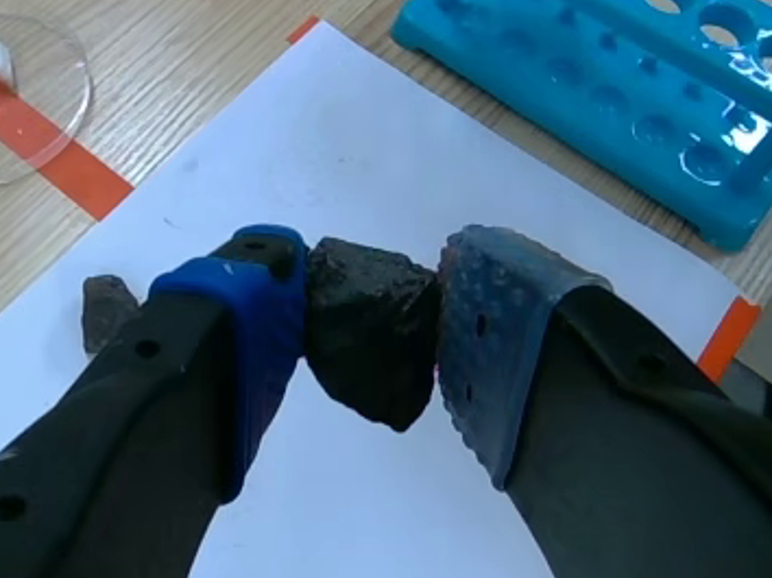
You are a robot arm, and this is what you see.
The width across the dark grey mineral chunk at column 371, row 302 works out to 22mm.
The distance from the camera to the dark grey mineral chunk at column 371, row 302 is 137mm.
